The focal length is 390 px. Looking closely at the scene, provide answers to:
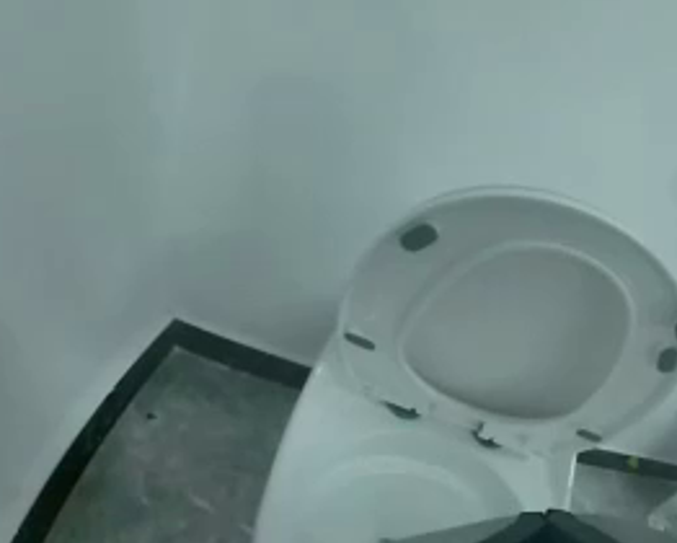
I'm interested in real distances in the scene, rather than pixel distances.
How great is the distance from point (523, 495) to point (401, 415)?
8.49 inches

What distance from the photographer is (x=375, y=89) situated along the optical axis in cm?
73.5

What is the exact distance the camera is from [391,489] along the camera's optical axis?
582mm

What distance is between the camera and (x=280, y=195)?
2.909 ft

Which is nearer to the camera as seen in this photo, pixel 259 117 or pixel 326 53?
pixel 326 53

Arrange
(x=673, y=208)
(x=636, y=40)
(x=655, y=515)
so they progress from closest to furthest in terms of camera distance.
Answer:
(x=636, y=40) < (x=673, y=208) < (x=655, y=515)

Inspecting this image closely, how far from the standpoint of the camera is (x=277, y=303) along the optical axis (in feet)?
3.330

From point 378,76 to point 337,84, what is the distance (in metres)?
0.079

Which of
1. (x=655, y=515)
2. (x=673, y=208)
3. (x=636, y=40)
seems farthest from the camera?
(x=655, y=515)

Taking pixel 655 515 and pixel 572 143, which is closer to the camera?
pixel 572 143

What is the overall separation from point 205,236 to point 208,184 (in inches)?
4.82

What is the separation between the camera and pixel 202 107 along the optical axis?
2.793 feet

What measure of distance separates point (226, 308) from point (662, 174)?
1070mm

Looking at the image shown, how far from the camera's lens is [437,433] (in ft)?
1.793

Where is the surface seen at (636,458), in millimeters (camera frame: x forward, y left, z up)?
(944, -940, -640)

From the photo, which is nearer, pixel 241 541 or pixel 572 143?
pixel 572 143

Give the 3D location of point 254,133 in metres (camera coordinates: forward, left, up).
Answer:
(0.844, 0.178, 0.273)

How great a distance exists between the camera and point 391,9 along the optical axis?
0.665m

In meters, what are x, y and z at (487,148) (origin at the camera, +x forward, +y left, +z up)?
(0.714, -0.266, 0.244)

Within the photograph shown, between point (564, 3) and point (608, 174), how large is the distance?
34.1 cm

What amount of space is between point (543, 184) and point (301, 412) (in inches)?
23.81

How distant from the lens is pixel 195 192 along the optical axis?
94.3 cm

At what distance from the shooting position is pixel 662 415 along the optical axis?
0.847 metres
